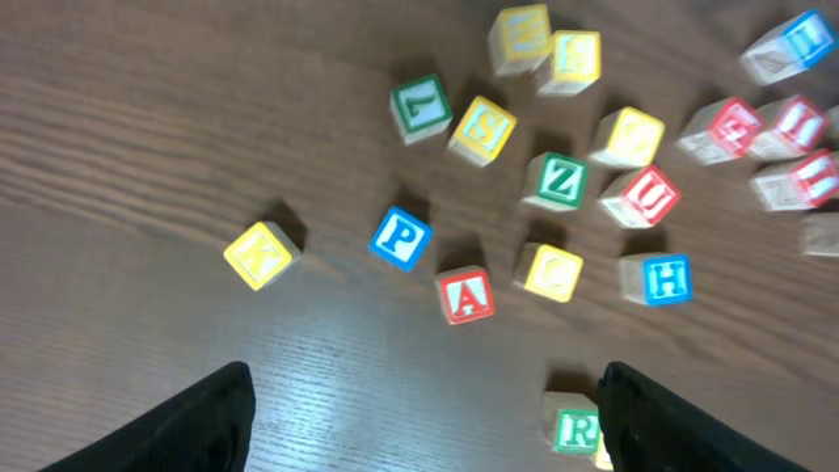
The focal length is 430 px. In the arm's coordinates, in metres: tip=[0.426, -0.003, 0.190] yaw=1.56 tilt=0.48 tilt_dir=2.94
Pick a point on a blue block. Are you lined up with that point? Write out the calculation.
Blue block: at (403, 235)
Spot straight below the gripper: (391, 290)
Offset right in the picture ≈ 0.006 m
Offset up in the picture ≈ 0.037 m
Picture right, in the arm's axes = (cos(yaw), sin(yaw)) = (cos(1.56), sin(1.56)) = (0.011, 1.000)
Picture up, in the arm's axes = (-sin(yaw), cos(yaw)) = (-1.000, 0.011)
Move = offset right × picture right + offset up × picture up = 0.006 × (0.011, 1.000) + 0.037 × (-1.000, 0.011) = (-0.037, 0.006) m
New position = tip + move = (0.426, -0.003) + (-0.037, 0.006) = (0.389, 0.003) m
Length of the move = √((-0.037)² + 0.006²) = 0.037 m
Lined up (within 0.02 m)? 0.037 ≥ 0.02, so no
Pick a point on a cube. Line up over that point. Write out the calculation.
Cube: at (796, 45)
Spot straight below the gripper: (391, 290)
Offset right in the picture ≈ 0.263 m
Offset up in the picture ≈ 0.164 m
Picture right, in the arm's axes = (cos(yaw), sin(yaw)) = (cos(1.56), sin(1.56)) = (0.011, 1.000)
Picture up, in the arm's axes = (-sin(yaw), cos(yaw)) = (-1.000, 0.011)
Move = offset right × picture right + offset up × picture up = 0.263 × (0.011, 1.000) + 0.164 × (-1.000, 0.011) = (-0.161, 0.265) m
New position = tip + move = (0.426, -0.003) + (-0.161, 0.265) = (0.265, 0.262) m
Length of the move = √((-0.161)² + 0.265²) = 0.310 m
Lined up before the move (within 0.02 m)? 0.310 ≥ 0.02, so no
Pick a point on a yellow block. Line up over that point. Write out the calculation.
Yellow block: at (557, 266)
Spot straight below the gripper: (391, 290)
Offset right in the picture ≈ 0.103 m
Offset up in the picture ≈ 0.018 m
Picture right, in the arm's axes = (cos(yaw), sin(yaw)) = (cos(1.56), sin(1.56)) = (0.011, 1.000)
Picture up, in the arm's axes = (-sin(yaw), cos(yaw)) = (-1.000, 0.011)
Move = offset right × picture right + offset up × picture up = 0.103 × (0.011, 1.000) + 0.018 × (-1.000, 0.011) = (-0.017, 0.103) m
New position = tip + move = (0.426, -0.003) + (-0.017, 0.103) = (0.409, 0.100) m
Length of the move = √((-0.017)² + 0.103²) = 0.104 m
Lined up before the move (within 0.02 m)? 0.104 ≥ 0.02, so no
